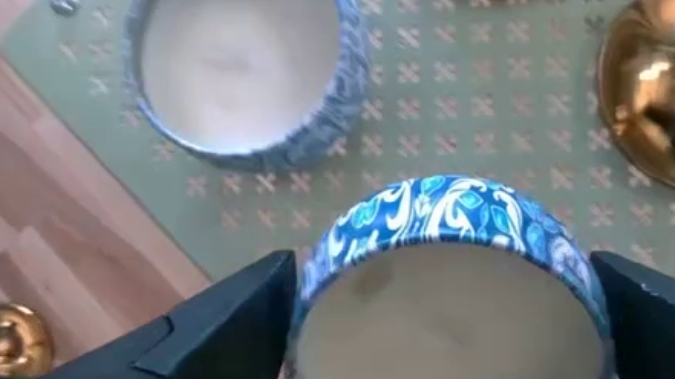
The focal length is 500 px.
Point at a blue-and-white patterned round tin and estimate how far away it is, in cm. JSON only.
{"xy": [440, 297], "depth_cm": 9.1}
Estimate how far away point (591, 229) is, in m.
0.145
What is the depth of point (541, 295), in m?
0.089
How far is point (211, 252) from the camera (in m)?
0.156
